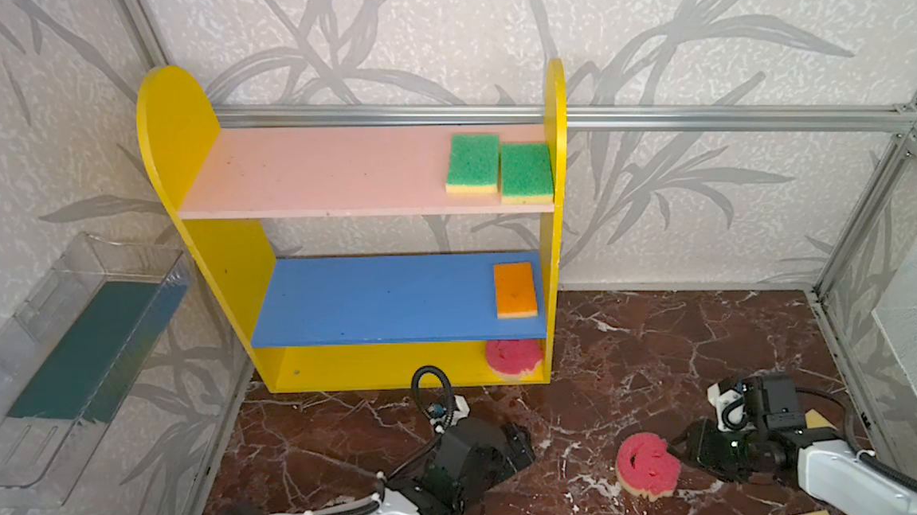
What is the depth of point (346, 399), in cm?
106.3
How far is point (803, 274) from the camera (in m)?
1.26
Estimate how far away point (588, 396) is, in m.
1.07
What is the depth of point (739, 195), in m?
1.12
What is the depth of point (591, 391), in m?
1.08
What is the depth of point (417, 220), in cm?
115.2
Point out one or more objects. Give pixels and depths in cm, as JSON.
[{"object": "orange sponge", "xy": [515, 282], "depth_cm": 103.1}, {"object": "green top sponge", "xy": [472, 168], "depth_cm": 79.0}, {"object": "yellow sponge green back centre", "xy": [527, 170], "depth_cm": 78.7}, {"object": "yellow shelf pink blue boards", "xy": [309, 324], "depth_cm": 98.0}]
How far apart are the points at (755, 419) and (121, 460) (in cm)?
88.8
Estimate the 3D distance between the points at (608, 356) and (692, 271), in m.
0.30
